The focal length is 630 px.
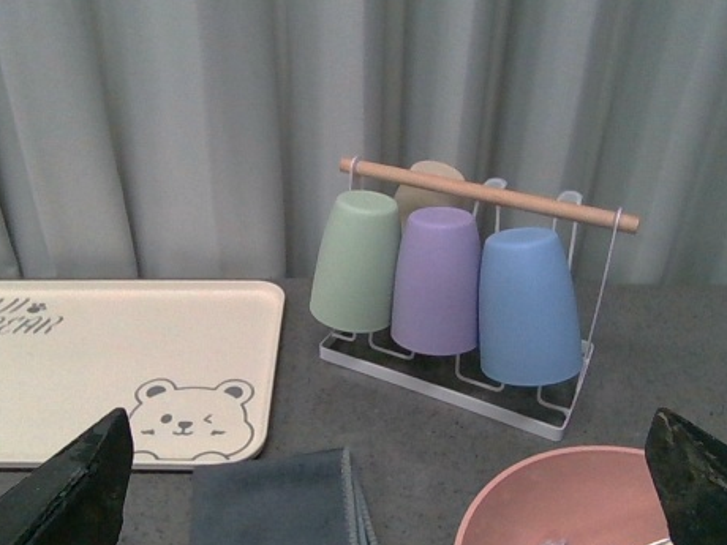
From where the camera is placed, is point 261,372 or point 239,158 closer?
point 261,372

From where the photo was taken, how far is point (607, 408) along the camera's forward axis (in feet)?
1.846

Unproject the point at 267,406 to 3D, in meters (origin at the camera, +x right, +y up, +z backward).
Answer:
(-0.083, -0.116, -0.539)

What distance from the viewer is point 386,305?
0.542 meters

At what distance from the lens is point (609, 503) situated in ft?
1.267

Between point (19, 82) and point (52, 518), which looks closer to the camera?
point (52, 518)

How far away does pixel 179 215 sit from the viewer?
2.307 feet

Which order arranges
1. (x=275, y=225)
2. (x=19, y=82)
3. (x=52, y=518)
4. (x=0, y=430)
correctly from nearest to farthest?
1. (x=52, y=518)
2. (x=0, y=430)
3. (x=19, y=82)
4. (x=275, y=225)

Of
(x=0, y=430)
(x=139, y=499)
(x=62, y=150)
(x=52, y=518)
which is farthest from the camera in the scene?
(x=62, y=150)

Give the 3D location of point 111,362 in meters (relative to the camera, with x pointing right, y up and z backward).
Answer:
(-0.244, -0.087, -0.593)

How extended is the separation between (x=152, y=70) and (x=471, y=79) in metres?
0.322

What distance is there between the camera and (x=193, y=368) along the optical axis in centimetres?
58.8

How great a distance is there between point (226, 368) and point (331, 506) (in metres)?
0.196

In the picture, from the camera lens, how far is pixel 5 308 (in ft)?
2.196

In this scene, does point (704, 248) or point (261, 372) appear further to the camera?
point (704, 248)

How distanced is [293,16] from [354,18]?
0.065 meters

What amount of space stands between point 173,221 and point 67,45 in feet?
0.692

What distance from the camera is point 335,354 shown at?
23.83 inches

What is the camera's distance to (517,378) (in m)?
0.486

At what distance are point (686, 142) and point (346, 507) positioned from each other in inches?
20.44

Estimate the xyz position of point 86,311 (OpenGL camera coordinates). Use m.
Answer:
(-0.303, -0.043, -0.668)

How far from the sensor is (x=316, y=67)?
64.2 cm

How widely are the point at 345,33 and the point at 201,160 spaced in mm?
198
